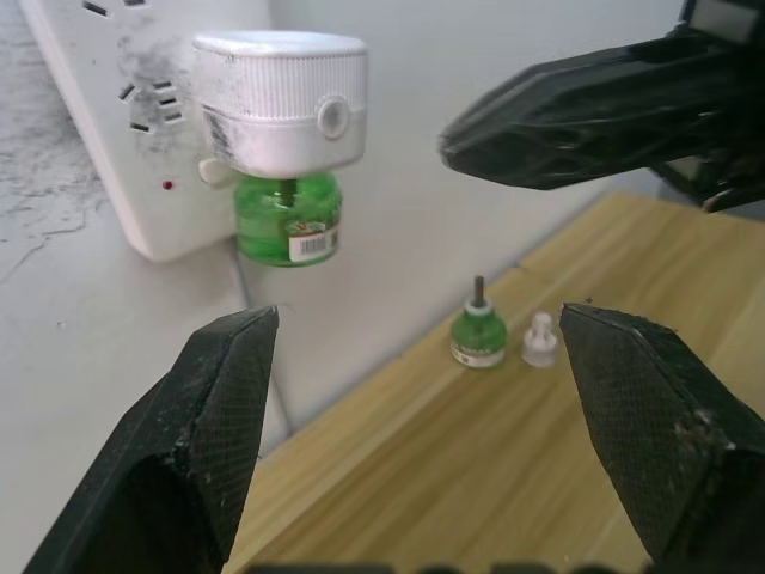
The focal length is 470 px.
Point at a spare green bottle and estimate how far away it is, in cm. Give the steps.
Pixel: (478, 336)
Edges: (478, 276), (478, 368)
Apparent size = 368 − 276 = 92 px
Physical size ≈ 7.2 cm
Depth = focal length × physical size / apparent size = 470 × 7.2 / 92 = 36.8 cm
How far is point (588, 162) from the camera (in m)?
0.12
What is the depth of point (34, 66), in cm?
17.5
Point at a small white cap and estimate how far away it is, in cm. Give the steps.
Pixel: (542, 341)
Edges: (535, 366), (546, 313)
Apparent size = √((546 − 535)² + (366 − 313)²) = 54 px
Physical size ≈ 4.3 cm
Depth = focal length × physical size / apparent size = 470 × 4.3 / 54 = 37.4 cm
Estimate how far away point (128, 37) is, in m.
0.17
